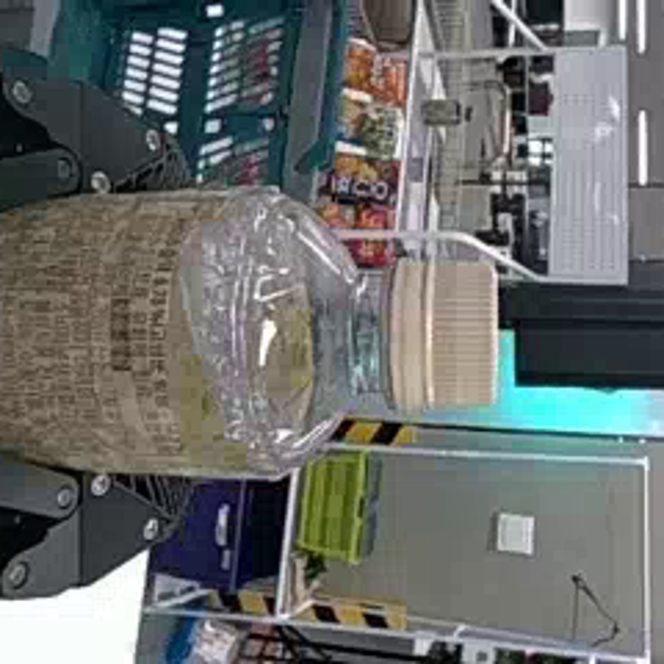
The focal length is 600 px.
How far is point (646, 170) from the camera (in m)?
7.55
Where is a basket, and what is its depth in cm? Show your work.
Pixel: (341, 491)
Opposite edges: (334, 558), (346, 451)
Span in pixels = sqrt((346 - 334)^2 + (558 - 451)^2) = 108 px
Physical span ≈ 33.5 cm
Distance from the camera = focal length * physical span / span in pixels = 600 * 33.5 / 108 = 186.1 cm
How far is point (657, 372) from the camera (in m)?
1.50
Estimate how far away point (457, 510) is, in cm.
216.1
